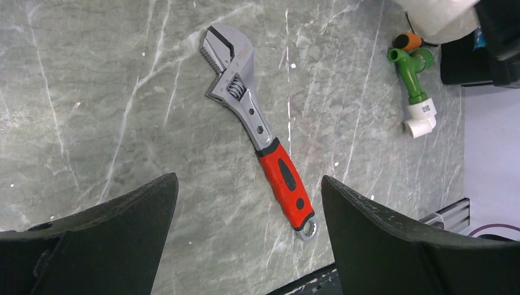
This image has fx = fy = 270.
what depth is the green tap at <414, 62> at
(Unit: cm) 42.9 centimetres, roughly.
Does the red handle at <282, 174> measure less than 2 centimetres from side to side? No.
As seen in the photo, which lies farther from the camera: the red handle at <282, 174> or the wrench at <226, 46>? The red handle is further away.
